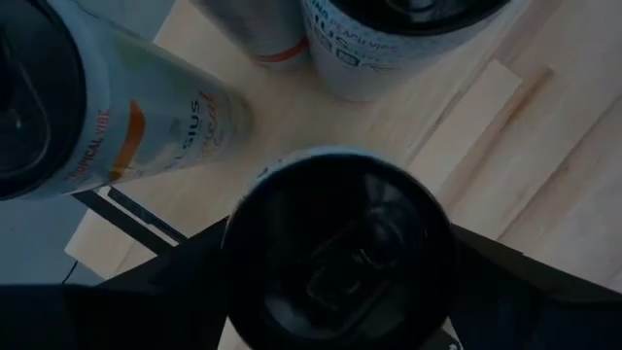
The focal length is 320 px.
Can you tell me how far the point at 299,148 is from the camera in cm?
22.7

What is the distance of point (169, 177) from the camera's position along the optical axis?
23.3 centimetres

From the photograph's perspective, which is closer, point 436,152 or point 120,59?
point 120,59

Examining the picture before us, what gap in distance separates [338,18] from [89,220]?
1.444 feet

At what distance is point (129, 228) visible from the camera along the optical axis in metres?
0.20

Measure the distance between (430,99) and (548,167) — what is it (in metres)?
0.24

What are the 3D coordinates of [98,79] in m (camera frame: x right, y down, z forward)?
(-0.051, -0.024, 0.074)

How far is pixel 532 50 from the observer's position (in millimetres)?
343

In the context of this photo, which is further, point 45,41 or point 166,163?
point 166,163

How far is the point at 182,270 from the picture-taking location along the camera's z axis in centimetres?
6.6

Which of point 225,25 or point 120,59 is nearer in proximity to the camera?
point 120,59

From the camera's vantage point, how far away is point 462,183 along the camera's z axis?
36.7cm

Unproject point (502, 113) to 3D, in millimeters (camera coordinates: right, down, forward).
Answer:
(215, -74, 354)

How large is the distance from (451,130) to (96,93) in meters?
0.36

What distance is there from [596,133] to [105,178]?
464 mm

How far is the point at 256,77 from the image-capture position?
0.22m

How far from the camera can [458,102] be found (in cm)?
35.5
